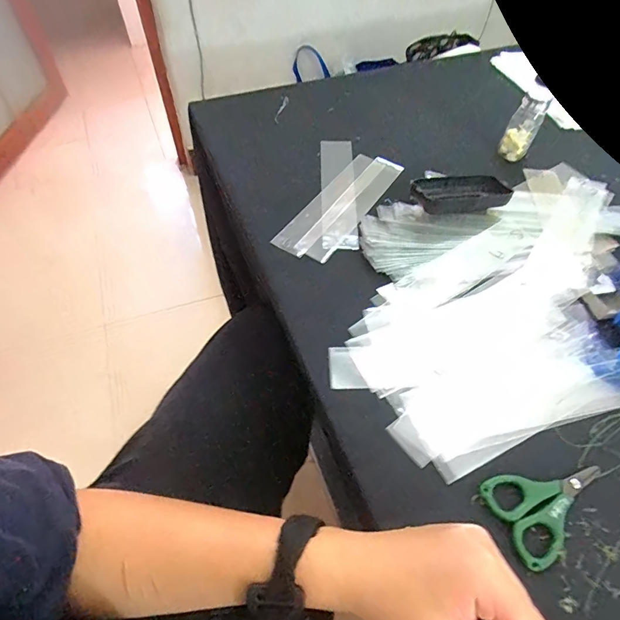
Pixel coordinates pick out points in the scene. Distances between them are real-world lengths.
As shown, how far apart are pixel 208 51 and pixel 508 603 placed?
1.32m

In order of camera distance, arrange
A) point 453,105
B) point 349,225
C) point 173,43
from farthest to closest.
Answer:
point 173,43 → point 453,105 → point 349,225

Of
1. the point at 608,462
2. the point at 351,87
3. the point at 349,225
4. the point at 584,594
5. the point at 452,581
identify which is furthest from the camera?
the point at 351,87

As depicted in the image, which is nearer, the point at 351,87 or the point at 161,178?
the point at 351,87

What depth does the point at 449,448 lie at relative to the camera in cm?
32.4

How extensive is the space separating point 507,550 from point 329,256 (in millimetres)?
294

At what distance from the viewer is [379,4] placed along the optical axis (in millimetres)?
1268

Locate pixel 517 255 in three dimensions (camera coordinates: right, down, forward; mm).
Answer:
(216, -57, 423)

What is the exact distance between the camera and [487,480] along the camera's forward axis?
0.31 metres

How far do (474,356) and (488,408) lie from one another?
4.9 cm

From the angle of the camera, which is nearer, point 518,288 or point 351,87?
point 518,288

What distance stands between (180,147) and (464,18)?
105.1 centimetres

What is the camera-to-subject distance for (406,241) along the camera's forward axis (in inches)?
16.85

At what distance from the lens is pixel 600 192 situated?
48.4cm

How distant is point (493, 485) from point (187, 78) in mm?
1269

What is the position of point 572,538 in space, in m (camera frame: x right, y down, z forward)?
(0.188, 0.164, 0.292)

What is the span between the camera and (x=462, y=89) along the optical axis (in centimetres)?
66.3

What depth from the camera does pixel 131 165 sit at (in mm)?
1321

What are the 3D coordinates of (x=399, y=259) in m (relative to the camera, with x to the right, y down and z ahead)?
(0.092, -0.051, 0.414)

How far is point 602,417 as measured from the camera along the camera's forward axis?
0.34m

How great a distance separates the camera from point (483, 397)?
0.35 metres

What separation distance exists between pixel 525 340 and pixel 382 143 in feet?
1.40

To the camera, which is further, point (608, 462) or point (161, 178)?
point (161, 178)
